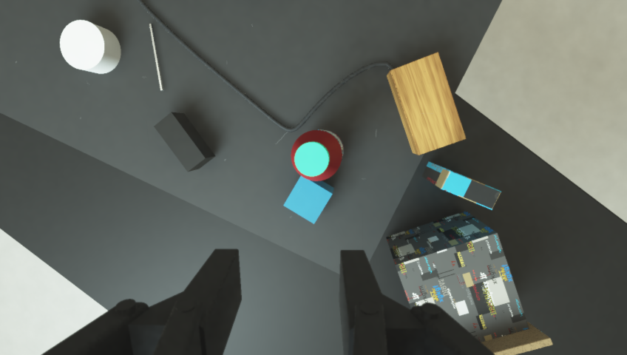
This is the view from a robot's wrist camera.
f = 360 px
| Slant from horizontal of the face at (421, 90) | 0° |
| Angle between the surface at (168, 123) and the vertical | 90° |
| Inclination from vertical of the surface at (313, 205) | 90° |
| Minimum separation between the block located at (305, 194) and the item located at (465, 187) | 0.110 metres |
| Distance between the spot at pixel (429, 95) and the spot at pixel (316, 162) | 0.167 metres |
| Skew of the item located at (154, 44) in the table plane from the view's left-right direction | 83° |
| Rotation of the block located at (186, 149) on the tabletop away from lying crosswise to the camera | 54° |
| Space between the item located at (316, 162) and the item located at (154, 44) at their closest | 0.195 metres |
